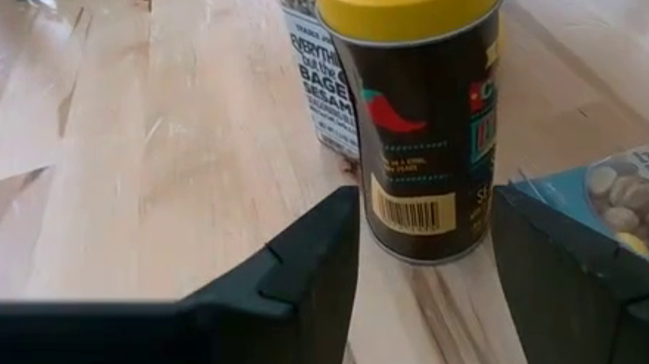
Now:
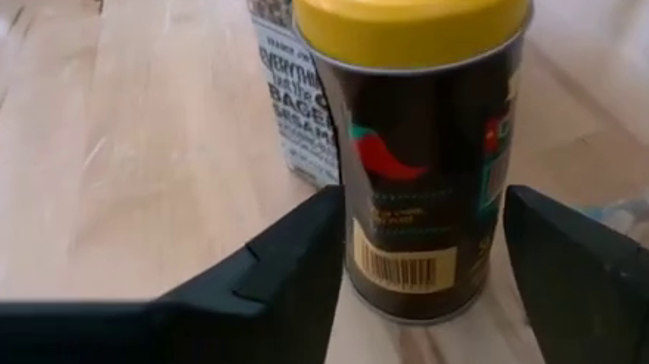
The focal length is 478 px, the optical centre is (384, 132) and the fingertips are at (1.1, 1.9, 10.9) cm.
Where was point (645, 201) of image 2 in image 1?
[625, 158]
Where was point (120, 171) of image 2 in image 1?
[175, 146]
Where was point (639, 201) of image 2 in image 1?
[620, 158]
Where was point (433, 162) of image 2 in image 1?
[430, 118]
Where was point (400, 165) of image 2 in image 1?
[403, 121]
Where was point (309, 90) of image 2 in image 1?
[332, 68]
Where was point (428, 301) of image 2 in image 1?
[434, 242]
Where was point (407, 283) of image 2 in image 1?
[416, 226]
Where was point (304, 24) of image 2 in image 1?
[323, 11]
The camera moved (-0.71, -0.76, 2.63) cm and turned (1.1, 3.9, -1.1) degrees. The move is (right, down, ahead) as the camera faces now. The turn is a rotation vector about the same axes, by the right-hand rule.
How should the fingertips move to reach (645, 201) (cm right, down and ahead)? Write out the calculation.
Same point in image 1: (625, 158)
Lens distortion: small
Without the rotation = (625, 158) rotated by (-1.1, -3.9, 1.1) degrees = (585, 170)
Shift in x = 585 - 645 = -60 px
Pixels from centre = 585 - 384 = 201 px
Depth = (focal length · move right - pixels from centre · move ahead) / shift = (478 · (-0.71) - 201 · 2.63) / (-60) = (-339.38 - 528.63) / (-60) = -868.01 / (-60) = 14.5 cm
Right of the camera = (x - centre x) · depth / focal length = (645 - 384) · 14.5 / 478 = 7.9 cm
Down from the camera = (y - centre y) · depth / focal length = (201 - 132) · 14.5 / 478 = 2.1 cm
Offset = (right, down, depth) - fingertips = (7.9, 2.1, 14.5) - (1.1, 1.9, 10.9) = (6.8, 0.2, 3.6) cm
Between the fingers? no
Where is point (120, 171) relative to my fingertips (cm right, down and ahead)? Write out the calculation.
Same point in image 1: (175, 146)
Lens distortion: small
Without the rotation = (175, 146) rotated by (-1.1, -3.9, 1.1) degrees = (135, 151)
Shift in y = 151 - 171 = -20 px
Pixels from centre = 151 - 132 = 19 px
Depth = (focal length · move down - pixels from centre · move ahead) / shift = (478 · (-0.76) - 19 · 2.63) / (-20) = (-363.28 - 49.97) / (-20) = -413.25 / (-20) = 20.7 cm
Right of the camera = (x - centre x) · depth / focal length = (120 - 384) · 20.7 / 478 = -11.4 cm
Down from the camera = (y - centre y) · depth / focal length = (171 - 132) · 20.7 / 478 = 1.7 cm
Offset = (right, down, depth) - fingertips = (-11.4, 1.7, 20.7) - (1.1, 1.9, 10.9) = (-12.5, -0.2, 9.8) cm
Between the fingers? no
